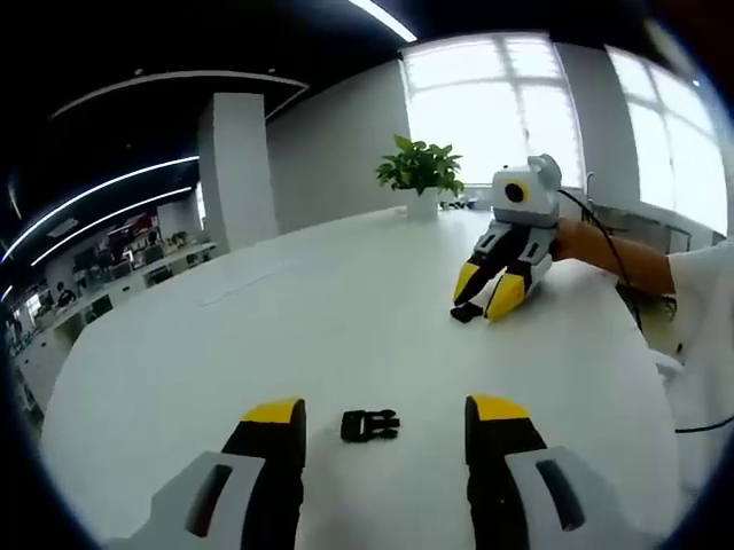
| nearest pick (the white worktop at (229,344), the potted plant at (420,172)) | The white worktop. |
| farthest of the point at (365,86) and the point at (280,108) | The point at (280,108). |
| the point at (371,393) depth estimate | 0.148 m. |
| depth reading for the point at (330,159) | 2.750 m. |
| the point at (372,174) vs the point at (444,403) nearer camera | The point at (444,403). |
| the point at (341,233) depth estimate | 0.762 m. |
